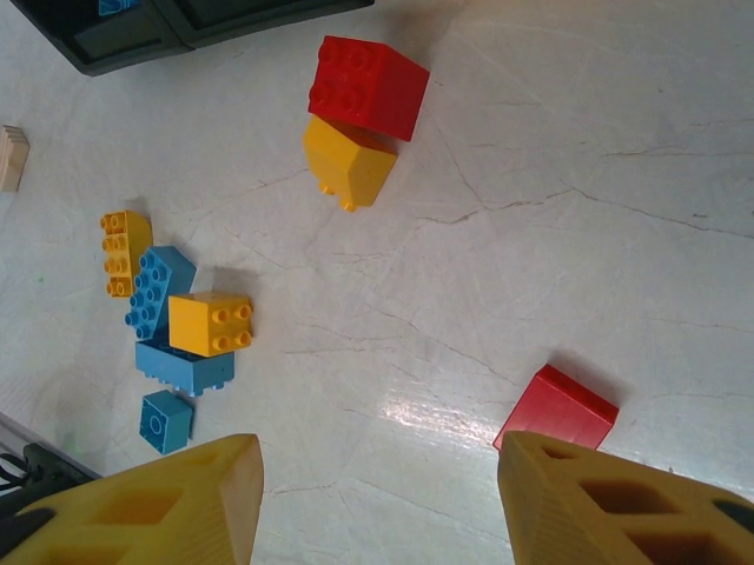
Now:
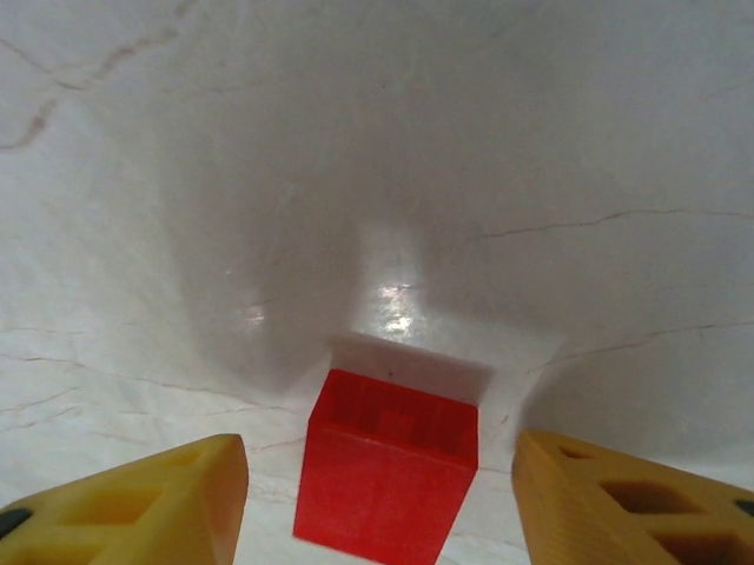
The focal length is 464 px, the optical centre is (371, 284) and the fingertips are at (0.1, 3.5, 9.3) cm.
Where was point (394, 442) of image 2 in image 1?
[575, 398]
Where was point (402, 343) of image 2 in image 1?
[589, 359]
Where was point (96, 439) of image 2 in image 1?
[390, 369]
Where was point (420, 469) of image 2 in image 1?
[582, 416]
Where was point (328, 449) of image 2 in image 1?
[538, 392]
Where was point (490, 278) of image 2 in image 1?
[645, 339]
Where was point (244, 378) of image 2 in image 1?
[497, 356]
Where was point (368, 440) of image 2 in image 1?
[561, 392]
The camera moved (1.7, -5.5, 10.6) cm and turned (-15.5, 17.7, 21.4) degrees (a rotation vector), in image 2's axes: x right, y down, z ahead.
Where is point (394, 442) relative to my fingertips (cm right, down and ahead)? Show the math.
In image 1: (575, 398)
Lens distortion: small
Corrected for the turn = (575, 398) rotated by (15.5, -17.7, -21.4) degrees = (423, 219)
Shift in y = 219 − 442 = -223 px
Pixels from centre = 219 − 284 = -65 px
Depth = (focal length × move down − pixels from centre × move ahead) / shift = (464 × (-5.5) − (-65) × 10.6) / (-223) = (-2552 − (-689)) / (-223) = -1863 / (-223) = 8.4 cm
Right of the camera = (x − centre x) × depth / focal length = (394 − 371) × 8.4 / 464 = 0.4 cm
Down from the camera = (y − centre y) × depth / focal length = (442 − 284) × 8.4 / 464 = 2.9 cm
Offset = (right, down, depth) − fingertips = (0.4, 2.9, 8.4) − (0.1, 3.5, 9.3) = (0.3, -0.6, -0.9) cm
Is that point where the fingertips would close? yes
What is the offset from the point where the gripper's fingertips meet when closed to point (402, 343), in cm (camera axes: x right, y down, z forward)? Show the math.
In image 1: (589, 359)
Lens distortion: small
Corrected for the turn = (589, 359) rotated by (15.5, -17.7, -21.4) degrees = (424, 181)
Shift in y = 181 − 343 = -162 px
Pixels from centre = 181 − 284 = -103 px
Depth = (focal length × move down − pixels from centre × move ahead) / shift = (464 × (-5.5) − (-103) × 10.6) / (-162) = (-2552 − (-1091.8)) / (-162) = -1460.2 / (-162) = 9.0 cm
Right of the camera = (x − centre x) × depth / focal length = (402 − 371) × 9.0 / 464 = 0.6 cm
Down from the camera = (y − centre y) × depth / focal length = (343 − 284) × 9.0 / 464 = 1.1 cm
Offset = (right, down, depth) − fingertips = (0.6, 1.1, 9.0) − (0.1, 3.5, 9.3) = (0.5, -2.4, -0.3) cm
Is that point where the fingertips would close? no
